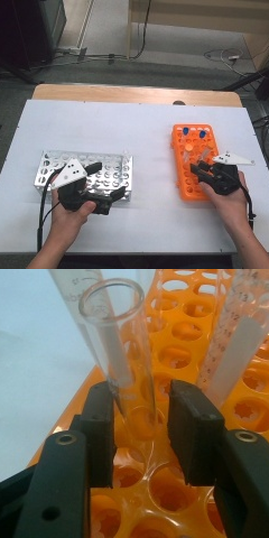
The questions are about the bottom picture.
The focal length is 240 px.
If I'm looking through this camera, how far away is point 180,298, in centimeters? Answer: 16.5 centimeters
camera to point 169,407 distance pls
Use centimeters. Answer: 9.6 centimeters
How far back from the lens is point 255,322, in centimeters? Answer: 7.3 centimeters
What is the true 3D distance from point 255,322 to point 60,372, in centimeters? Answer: 16.2 centimeters
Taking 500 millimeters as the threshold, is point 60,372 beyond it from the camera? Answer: No
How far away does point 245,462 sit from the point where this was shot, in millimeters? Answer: 62 millimeters
